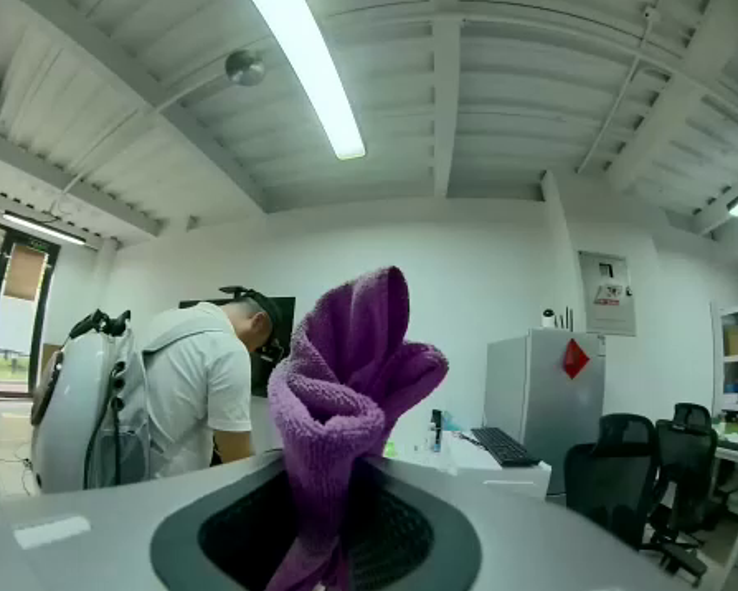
Operator: Am I right that the point at column 365, row 431 is closer to the camera than the point at column 180, row 164, or not? Yes or no?
Robot: yes
Operator: How much further from the camera does the point at column 192, row 198 appear to be than the point at column 520, row 357? (in metres)
Robot: 0.97
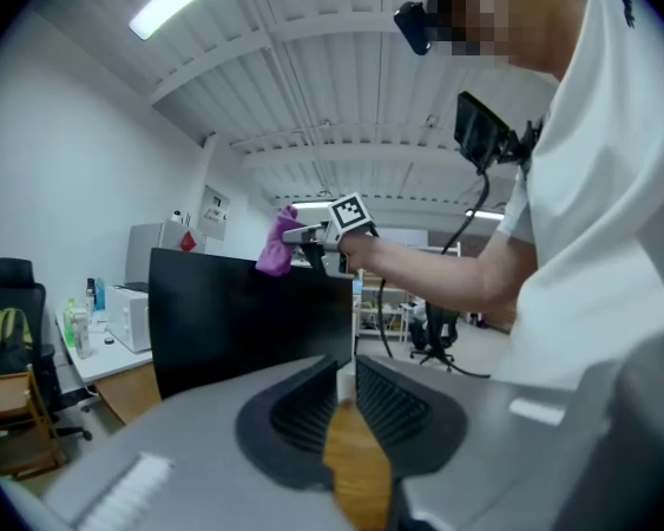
Operator: Am I right that the point at column 256, row 195 is closer to the camera than the point at column 324, row 273, or not? Yes or no?
Robot: no
Operator: How much further from the camera does the point at column 310, row 208 appear to be than the point at column 222, row 241? (in metres)
Robot: 1.76
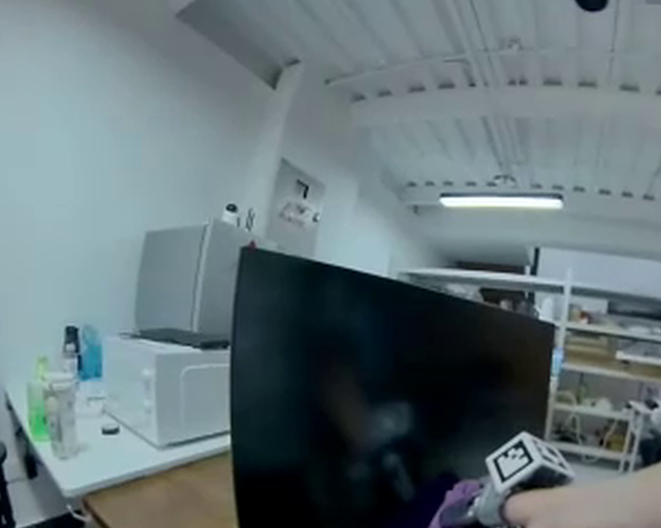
Operator: Am I right that the point at column 367, row 123 is closer to the camera than the point at column 615, row 280, or not? Yes or no?
Robot: yes
Operator: How much further from the camera does the point at column 546, row 240 appear to be than the point at column 342, row 92? (in metres)
Robot: 0.50
